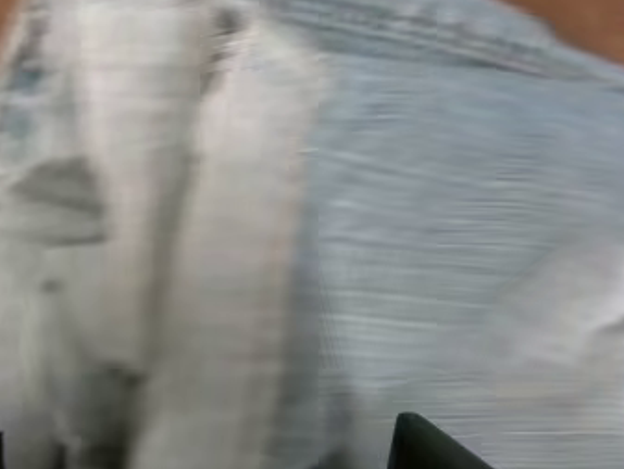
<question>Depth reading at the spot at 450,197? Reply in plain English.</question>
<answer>The estimated depth of the spot at 450,197 from the camera is 0.224 m.</answer>
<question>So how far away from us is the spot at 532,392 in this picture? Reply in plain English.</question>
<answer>The picture puts the spot at 532,392 at a depth of 0.253 m.</answer>
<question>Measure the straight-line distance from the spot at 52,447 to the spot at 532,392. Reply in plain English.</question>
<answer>As the crow flies, the spot at 52,447 to the spot at 532,392 is 0.185 m.</answer>
